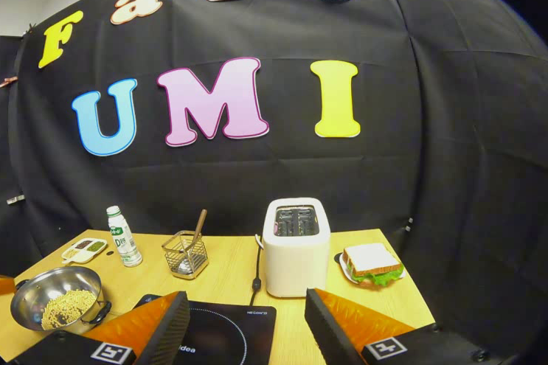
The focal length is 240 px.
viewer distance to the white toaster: 0.37 meters
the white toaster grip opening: 0.11 meters
